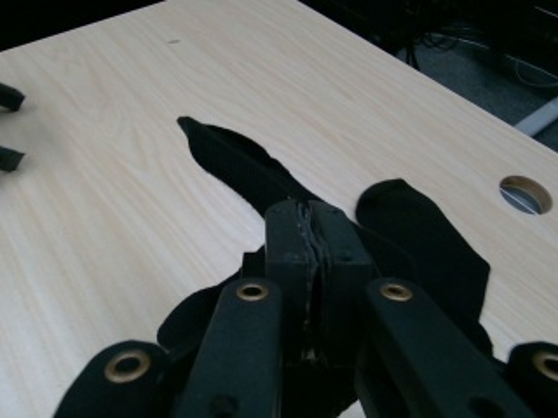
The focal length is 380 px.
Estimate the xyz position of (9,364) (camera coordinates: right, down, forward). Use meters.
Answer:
(-0.188, 0.109, 0.256)

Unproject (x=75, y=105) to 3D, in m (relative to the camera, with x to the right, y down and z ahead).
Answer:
(-0.230, -0.118, 0.420)

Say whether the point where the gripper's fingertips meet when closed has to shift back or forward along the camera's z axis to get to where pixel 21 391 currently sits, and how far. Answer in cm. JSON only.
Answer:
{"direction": "forward", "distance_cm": 13.5}

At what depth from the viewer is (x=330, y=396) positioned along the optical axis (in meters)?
0.085

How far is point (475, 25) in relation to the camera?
1.695 meters

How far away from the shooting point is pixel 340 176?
37.9cm

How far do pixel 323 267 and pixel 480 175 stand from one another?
37.1 cm

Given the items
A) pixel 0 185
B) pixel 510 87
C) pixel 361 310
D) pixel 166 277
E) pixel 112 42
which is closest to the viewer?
pixel 361 310

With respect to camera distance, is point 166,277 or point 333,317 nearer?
point 333,317

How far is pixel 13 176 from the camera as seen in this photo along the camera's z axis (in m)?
0.355

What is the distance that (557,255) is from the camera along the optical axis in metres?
0.340

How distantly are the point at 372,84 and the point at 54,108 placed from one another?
14.70 inches

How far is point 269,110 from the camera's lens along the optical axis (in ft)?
1.418

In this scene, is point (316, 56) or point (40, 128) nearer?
point (40, 128)

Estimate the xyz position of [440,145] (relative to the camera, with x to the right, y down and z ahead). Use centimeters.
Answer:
(17.4, -6.9, 41.5)

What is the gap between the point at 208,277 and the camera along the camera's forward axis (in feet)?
1.003

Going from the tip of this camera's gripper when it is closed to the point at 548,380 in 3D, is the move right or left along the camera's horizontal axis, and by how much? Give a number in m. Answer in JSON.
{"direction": "right", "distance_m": 0.033}

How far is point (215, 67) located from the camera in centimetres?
47.8

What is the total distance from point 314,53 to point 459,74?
132.7cm

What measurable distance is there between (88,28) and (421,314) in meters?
0.598

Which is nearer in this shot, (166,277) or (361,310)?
(361,310)

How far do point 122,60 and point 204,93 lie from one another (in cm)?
12.7

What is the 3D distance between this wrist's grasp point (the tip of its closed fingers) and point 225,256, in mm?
214

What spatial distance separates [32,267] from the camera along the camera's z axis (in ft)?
0.987

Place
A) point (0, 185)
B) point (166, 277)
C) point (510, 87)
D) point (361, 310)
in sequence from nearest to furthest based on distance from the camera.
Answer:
1. point (361, 310)
2. point (166, 277)
3. point (0, 185)
4. point (510, 87)

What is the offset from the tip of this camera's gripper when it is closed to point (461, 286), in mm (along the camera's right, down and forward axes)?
(143, 57, 199)

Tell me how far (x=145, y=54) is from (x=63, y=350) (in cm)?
37.4
